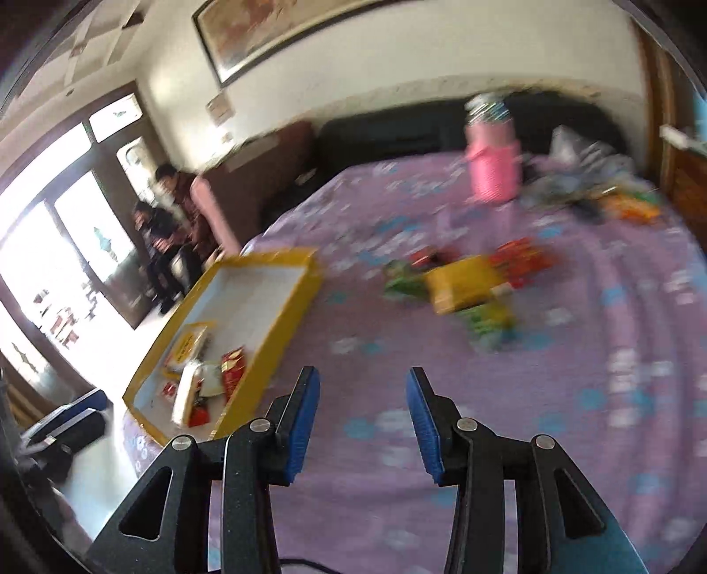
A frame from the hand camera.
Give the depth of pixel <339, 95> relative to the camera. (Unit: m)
1.451 m
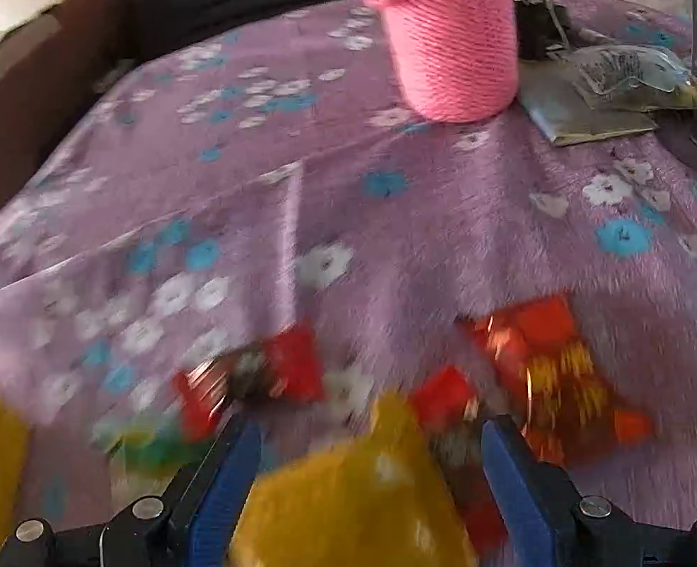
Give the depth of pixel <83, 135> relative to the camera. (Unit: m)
0.419 m
